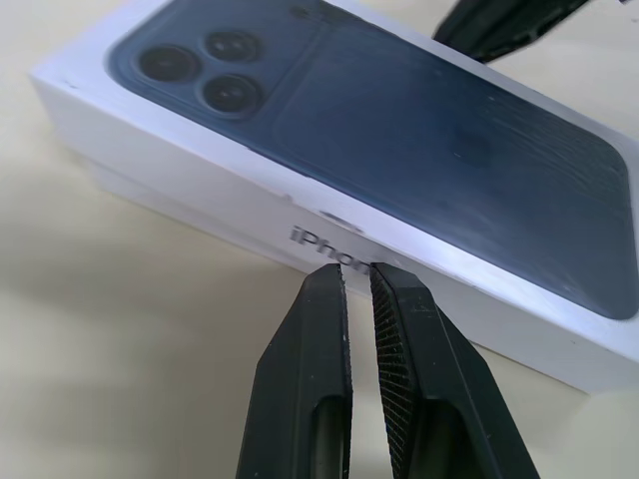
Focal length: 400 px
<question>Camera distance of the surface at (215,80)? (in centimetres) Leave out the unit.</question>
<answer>10.0</answer>
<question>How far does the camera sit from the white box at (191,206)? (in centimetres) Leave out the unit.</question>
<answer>10.7</answer>
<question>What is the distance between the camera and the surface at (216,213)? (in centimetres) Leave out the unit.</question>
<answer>10.6</answer>
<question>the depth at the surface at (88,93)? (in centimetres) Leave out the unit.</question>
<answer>8.8</answer>
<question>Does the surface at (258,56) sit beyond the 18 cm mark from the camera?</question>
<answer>Nope</answer>
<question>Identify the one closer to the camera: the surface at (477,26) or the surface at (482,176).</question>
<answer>surface at (482,176)</answer>
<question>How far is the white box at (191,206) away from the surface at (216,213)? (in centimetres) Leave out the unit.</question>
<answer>0.7</answer>
